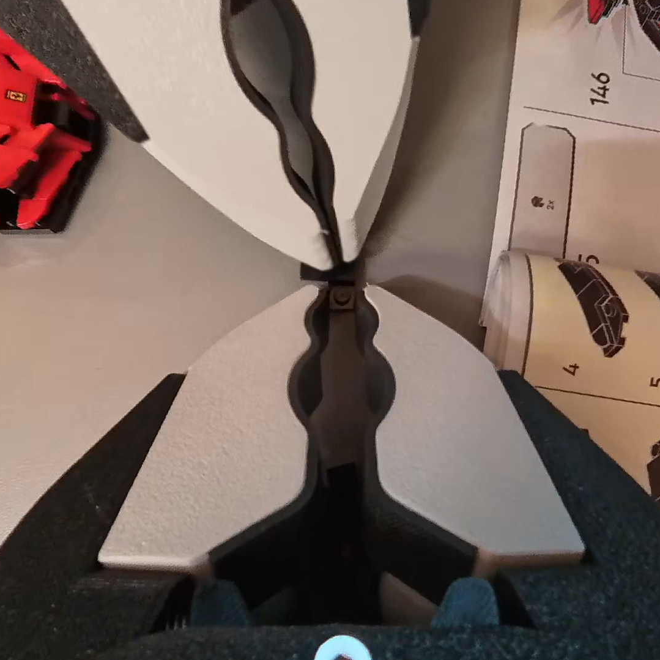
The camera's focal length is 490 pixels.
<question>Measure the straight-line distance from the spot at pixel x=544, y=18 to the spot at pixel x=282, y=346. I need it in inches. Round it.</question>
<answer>The distance is about 6in.</answer>
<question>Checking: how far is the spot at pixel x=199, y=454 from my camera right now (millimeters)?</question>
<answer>The spot at pixel x=199, y=454 sits about 80mm away.</answer>
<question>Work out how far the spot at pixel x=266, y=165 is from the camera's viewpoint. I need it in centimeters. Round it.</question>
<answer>Close to 11cm.</answer>
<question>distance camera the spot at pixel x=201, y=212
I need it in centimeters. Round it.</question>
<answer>About 15cm.</answer>
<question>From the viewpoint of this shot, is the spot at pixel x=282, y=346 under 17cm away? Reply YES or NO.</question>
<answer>YES.</answer>
